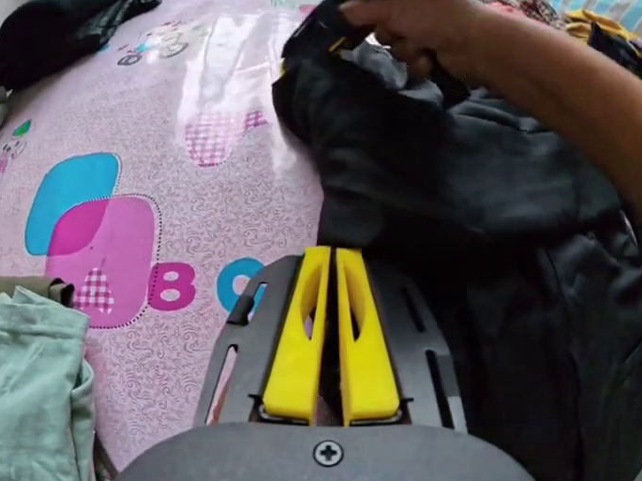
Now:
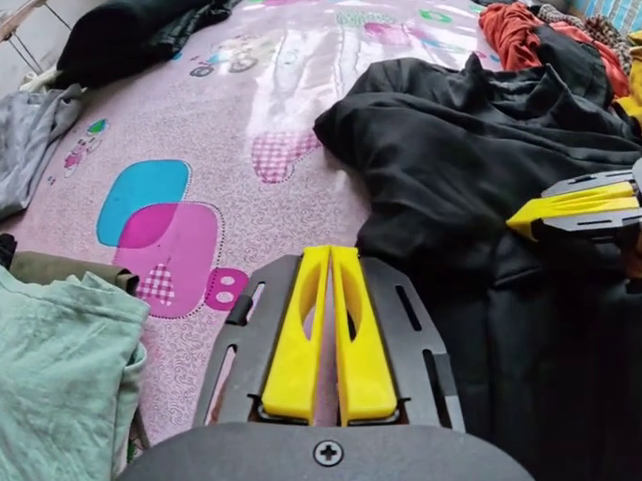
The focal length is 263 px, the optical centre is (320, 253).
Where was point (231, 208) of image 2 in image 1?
[168, 197]
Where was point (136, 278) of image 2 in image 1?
[70, 286]
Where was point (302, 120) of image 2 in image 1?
[238, 100]
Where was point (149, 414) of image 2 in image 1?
[110, 440]
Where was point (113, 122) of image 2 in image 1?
[38, 122]
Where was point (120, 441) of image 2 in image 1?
[86, 475]
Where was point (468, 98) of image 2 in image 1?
[410, 76]
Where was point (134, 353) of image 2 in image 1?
[80, 373]
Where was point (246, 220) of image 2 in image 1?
[184, 208]
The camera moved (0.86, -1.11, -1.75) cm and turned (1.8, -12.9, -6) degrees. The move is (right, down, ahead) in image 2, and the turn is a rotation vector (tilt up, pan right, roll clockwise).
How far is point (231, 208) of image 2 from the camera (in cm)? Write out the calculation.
In image 1: (168, 197)
Lens distortion: too large to triangulate
Depth ≈ 27.4 cm
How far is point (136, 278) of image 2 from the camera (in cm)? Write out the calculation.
In image 1: (70, 286)
Lens distortion: too large to triangulate
Depth ≈ 23.9 cm
